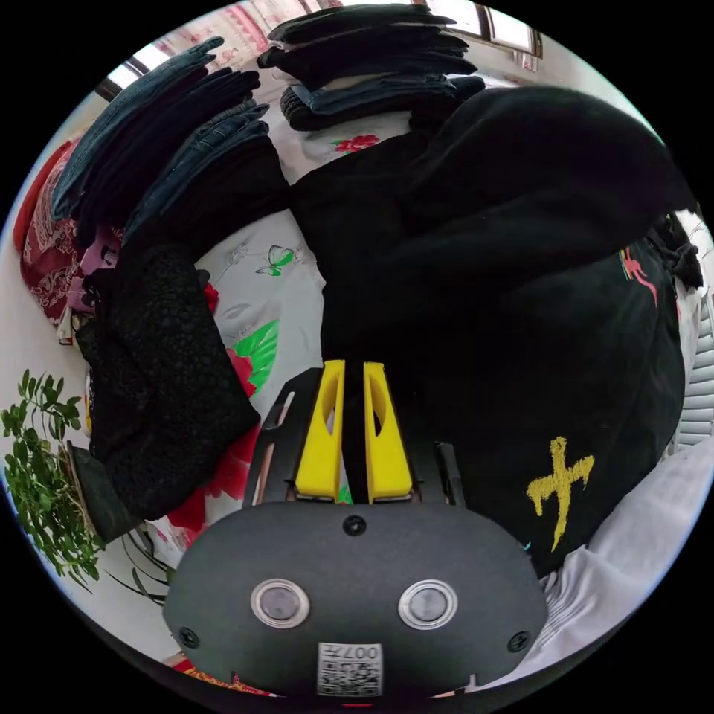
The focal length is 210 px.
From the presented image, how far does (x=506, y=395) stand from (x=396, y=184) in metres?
0.284

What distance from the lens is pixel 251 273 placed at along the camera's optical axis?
27.5 cm

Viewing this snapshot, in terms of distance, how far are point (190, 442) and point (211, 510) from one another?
17.3 centimetres

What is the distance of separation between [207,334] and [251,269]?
4.98 inches

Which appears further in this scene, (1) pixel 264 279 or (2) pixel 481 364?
(1) pixel 264 279

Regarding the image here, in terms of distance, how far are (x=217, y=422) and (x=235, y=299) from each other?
0.596 feet

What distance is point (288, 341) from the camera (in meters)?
0.241

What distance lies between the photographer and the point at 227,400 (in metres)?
0.205

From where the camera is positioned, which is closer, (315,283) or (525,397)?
(525,397)

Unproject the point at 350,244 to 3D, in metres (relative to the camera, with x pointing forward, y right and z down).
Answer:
(0.217, -0.009, -0.135)

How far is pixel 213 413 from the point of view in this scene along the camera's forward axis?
0.194 metres

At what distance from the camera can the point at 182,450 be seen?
17.1cm

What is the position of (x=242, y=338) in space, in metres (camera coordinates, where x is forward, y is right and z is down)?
(0.258, -0.158, -0.033)

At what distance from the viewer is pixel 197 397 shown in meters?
0.189

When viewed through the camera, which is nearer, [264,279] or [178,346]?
[178,346]

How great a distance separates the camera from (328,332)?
0.226 metres

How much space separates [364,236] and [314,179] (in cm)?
15.9

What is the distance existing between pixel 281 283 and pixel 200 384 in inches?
6.42

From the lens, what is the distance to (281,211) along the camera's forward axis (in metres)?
0.288

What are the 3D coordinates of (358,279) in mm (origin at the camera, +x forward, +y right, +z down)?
(210, 0, -87)

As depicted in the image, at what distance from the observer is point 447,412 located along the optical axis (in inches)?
7.25
